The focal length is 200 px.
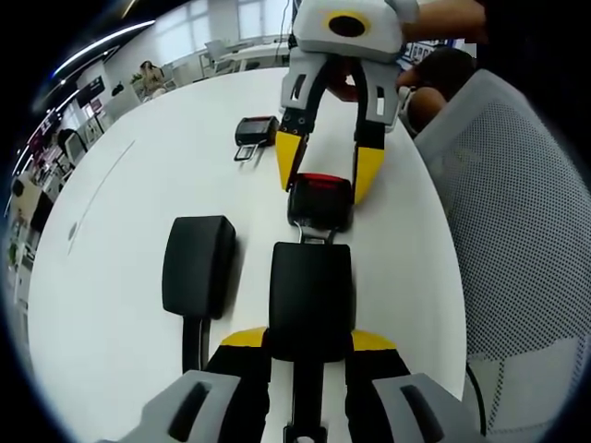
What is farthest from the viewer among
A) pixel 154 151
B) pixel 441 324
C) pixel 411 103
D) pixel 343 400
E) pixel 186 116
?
pixel 411 103

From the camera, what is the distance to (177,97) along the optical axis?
0.42 m

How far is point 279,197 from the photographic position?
0.18m

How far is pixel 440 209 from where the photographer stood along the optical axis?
173mm

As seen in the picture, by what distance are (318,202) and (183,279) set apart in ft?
0.37

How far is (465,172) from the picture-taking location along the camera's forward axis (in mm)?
161

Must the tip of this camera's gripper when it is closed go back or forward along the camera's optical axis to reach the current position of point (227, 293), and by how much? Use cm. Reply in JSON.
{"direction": "forward", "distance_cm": 2.0}

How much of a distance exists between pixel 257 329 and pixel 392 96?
195mm

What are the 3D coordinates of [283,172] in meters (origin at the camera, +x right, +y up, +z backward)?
(-0.018, 0.055, -0.159)

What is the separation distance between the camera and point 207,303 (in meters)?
0.11

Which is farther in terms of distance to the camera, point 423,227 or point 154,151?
point 154,151

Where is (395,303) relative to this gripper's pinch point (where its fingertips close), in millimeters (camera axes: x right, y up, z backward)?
(66, 8, -15)

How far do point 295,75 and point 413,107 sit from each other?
2.288ft

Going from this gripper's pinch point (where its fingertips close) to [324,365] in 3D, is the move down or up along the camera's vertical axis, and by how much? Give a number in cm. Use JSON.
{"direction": "down", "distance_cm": 2.8}

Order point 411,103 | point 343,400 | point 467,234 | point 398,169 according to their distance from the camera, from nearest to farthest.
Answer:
point 343,400
point 467,234
point 398,169
point 411,103

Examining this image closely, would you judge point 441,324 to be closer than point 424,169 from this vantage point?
Yes

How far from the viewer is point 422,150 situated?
23.3 centimetres

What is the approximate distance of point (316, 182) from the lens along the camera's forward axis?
154 millimetres

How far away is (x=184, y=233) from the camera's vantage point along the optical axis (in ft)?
0.41

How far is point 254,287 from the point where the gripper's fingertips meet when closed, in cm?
5.0

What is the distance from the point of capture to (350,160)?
0.21 m

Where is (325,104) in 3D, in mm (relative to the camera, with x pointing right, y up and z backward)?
(38, 232, -286)

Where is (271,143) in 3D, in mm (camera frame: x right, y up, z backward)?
(-39, 115, -219)

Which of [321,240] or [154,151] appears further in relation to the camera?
[154,151]

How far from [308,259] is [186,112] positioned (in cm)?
45.1

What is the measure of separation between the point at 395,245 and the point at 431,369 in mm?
112

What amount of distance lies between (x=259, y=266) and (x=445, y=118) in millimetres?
300
